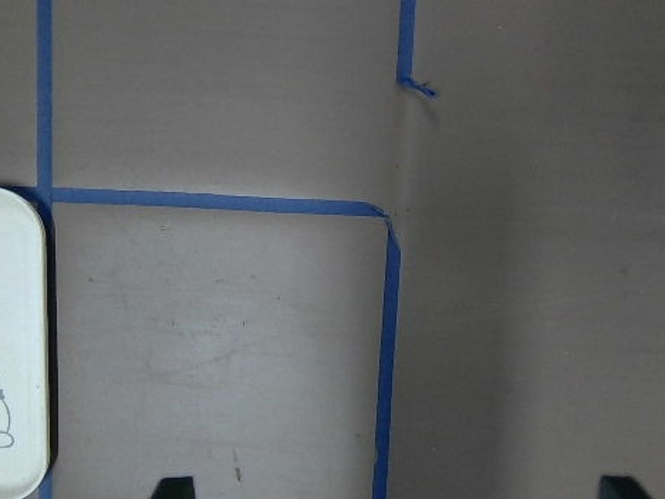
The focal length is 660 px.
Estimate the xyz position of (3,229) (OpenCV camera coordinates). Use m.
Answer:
(-0.225, -0.014, 0.458)

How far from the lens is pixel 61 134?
0.45m

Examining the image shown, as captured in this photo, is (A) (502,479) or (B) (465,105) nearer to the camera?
(B) (465,105)

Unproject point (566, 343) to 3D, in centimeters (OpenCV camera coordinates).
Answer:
(16.3, 6.6, 45.6)

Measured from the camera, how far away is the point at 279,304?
46.0 centimetres

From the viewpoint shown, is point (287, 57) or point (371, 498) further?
point (371, 498)

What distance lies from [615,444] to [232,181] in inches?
12.90

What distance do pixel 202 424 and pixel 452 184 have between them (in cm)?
24.4

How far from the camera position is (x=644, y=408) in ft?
1.51

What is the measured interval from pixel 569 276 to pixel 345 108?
192 mm

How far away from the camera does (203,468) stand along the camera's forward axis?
475mm

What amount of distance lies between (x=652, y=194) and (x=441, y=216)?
0.475ft

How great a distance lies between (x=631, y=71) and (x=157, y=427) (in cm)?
40.8

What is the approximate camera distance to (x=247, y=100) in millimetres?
445

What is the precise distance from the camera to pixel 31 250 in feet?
1.50

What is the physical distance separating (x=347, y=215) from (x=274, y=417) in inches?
6.00

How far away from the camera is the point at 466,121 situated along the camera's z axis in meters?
0.44

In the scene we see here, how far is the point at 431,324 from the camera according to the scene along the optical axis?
1.502ft

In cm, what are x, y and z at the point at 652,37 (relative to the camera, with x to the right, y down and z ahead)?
(21.3, -14.1, 43.2)

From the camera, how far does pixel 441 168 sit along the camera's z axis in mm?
446

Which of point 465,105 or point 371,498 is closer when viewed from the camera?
point 465,105
